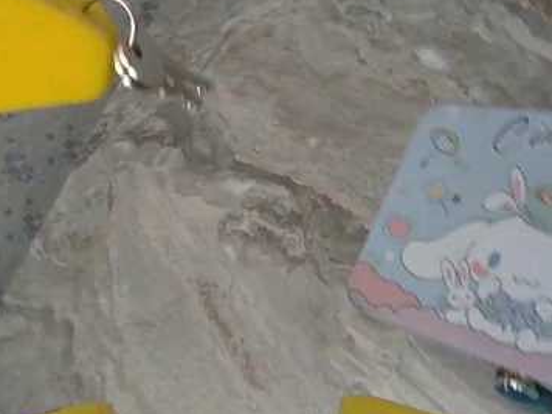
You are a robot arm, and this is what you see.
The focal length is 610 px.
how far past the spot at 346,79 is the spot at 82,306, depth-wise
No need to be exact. 9cm
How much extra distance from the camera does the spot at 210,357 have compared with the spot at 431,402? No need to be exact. 12cm
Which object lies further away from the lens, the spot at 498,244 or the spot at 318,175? The spot at 318,175
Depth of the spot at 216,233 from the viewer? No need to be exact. 54cm
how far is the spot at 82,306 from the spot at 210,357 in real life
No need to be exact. 20cm
